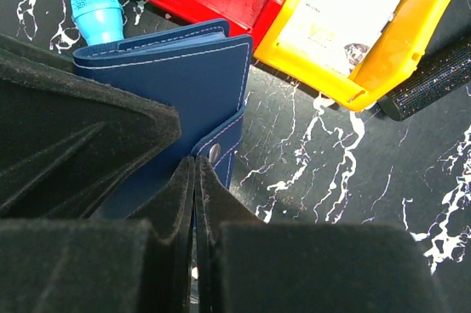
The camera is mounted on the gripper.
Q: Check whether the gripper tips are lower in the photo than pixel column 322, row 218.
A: No.
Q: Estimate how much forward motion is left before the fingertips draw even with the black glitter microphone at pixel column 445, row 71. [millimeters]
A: 160 millimeters.
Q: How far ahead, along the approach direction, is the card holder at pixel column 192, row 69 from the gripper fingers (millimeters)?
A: 18 millimeters.
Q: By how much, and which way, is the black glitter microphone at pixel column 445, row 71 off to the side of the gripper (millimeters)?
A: Right: 237 millimeters.
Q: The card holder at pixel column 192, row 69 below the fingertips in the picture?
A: No.
